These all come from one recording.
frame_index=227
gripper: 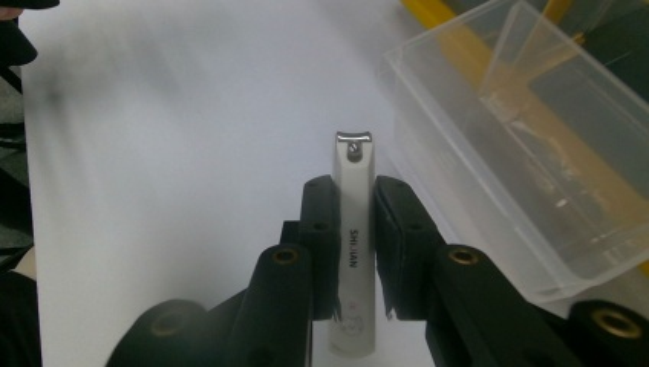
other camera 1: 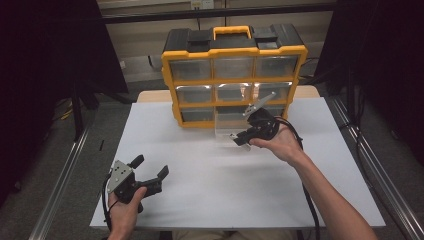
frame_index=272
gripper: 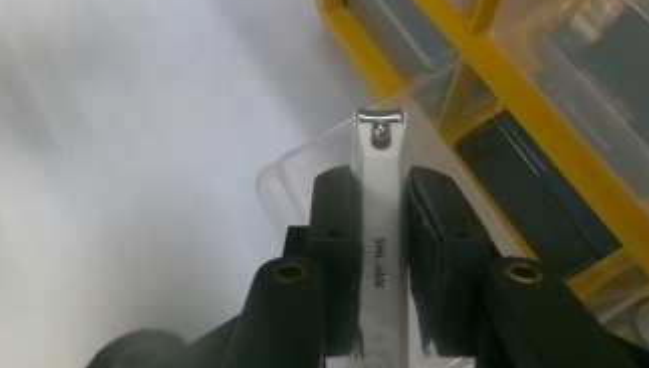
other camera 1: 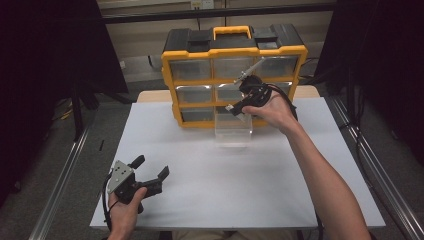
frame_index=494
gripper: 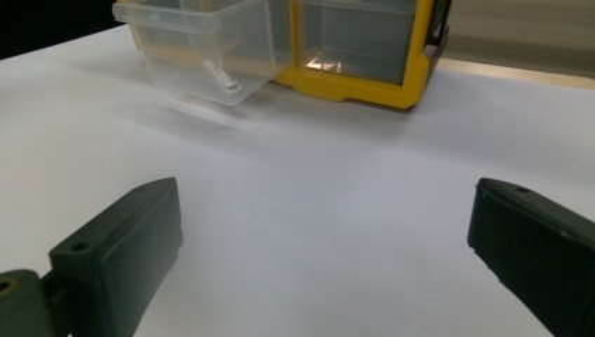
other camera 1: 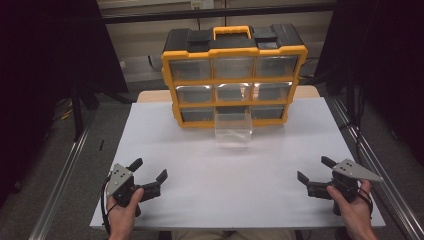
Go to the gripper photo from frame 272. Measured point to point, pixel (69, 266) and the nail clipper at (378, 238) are 10.3 inches apart.
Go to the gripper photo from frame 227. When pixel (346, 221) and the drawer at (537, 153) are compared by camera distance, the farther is the drawer at (537, 153).
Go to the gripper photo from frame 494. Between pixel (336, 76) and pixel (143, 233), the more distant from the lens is pixel (336, 76).
